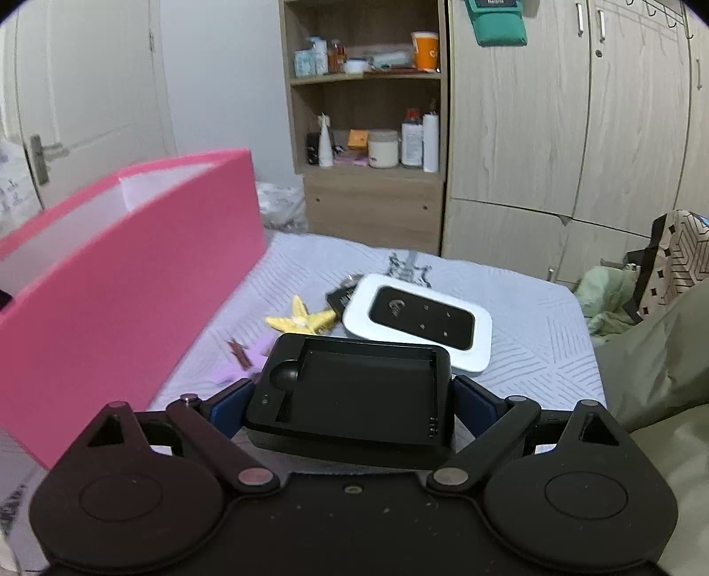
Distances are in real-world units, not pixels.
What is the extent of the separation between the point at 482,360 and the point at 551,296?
0.13 meters

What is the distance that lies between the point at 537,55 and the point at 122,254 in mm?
944

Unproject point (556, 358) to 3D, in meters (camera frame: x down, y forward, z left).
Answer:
(0.036, 0.200, -0.145)

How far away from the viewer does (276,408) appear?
0.373 feet

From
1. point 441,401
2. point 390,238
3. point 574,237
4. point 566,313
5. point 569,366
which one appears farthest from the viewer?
point 390,238

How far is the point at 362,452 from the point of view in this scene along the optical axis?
0.11 m

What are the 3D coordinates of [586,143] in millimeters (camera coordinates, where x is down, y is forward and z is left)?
(-442, 639, -630)

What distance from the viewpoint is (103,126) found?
0.93 metres

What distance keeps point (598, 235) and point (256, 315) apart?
991 mm

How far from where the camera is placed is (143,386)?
0.17 meters

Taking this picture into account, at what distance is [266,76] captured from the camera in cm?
110.7

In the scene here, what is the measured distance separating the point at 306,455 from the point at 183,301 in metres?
0.15

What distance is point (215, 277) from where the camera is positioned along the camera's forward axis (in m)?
0.24

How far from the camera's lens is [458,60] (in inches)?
25.09

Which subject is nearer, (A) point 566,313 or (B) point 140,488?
(B) point 140,488

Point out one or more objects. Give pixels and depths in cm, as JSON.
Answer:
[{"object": "pink box", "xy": [133, 284], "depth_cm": 15.6}, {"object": "black battery cradle", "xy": [355, 390], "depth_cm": 12.5}, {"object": "worktop", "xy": [531, 328], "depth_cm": 22.7}]

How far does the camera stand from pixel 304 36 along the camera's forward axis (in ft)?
2.71

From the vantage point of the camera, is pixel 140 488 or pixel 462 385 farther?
pixel 462 385
